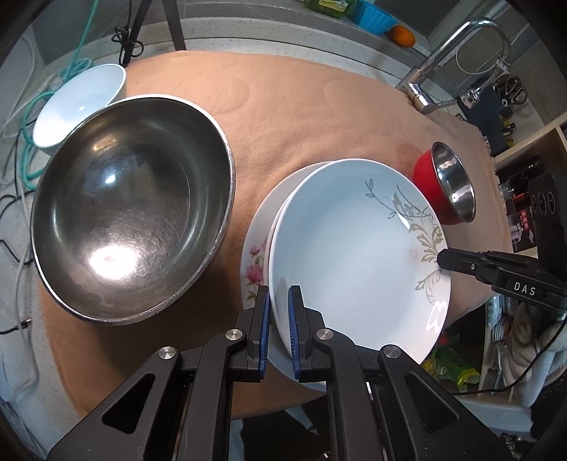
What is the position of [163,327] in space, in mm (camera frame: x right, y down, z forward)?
(-89, 71, 139)

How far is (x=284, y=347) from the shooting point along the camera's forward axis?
0.364 feet

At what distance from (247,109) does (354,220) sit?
159 millimetres

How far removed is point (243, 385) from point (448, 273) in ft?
0.706

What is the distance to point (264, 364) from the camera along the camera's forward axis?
0.223ft

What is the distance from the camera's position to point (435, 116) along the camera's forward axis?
331 millimetres

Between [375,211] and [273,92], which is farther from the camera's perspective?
[273,92]

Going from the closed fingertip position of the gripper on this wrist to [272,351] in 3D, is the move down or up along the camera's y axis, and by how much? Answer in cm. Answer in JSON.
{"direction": "down", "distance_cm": 3.1}

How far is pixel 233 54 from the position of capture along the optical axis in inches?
9.01

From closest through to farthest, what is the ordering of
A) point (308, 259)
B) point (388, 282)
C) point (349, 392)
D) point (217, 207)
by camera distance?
point (349, 392), point (217, 207), point (308, 259), point (388, 282)

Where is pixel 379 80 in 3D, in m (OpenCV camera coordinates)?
(0.231, -0.360, 0.372)

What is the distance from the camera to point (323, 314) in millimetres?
152

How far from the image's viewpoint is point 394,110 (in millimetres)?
286

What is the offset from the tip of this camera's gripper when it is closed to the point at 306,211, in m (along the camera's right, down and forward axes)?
(0.018, -0.051, 0.014)

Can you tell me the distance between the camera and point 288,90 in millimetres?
229

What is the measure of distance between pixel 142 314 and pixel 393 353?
0.105 m

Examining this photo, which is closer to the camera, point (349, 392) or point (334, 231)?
point (349, 392)

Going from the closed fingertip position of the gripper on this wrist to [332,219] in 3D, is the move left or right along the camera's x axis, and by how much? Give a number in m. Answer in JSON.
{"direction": "right", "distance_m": 0.041}

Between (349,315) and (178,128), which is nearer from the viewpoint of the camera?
(178,128)

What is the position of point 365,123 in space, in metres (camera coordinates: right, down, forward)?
(0.116, -0.150, 0.249)

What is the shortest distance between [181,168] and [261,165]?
3.10 inches

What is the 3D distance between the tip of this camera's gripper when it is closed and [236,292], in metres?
0.045

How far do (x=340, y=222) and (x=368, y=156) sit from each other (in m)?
0.120

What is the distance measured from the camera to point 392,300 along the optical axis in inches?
6.73

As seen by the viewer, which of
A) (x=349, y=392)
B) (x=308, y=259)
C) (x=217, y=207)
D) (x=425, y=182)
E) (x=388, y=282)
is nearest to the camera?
(x=349, y=392)

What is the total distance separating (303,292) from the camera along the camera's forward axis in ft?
0.480

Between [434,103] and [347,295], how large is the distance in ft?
1.330
